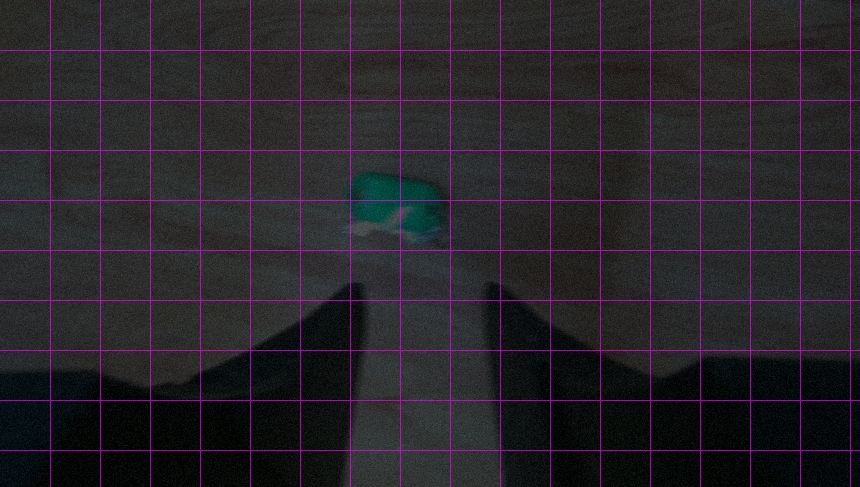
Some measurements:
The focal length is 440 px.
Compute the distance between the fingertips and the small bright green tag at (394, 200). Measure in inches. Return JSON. {"estimate_in": 2.2}
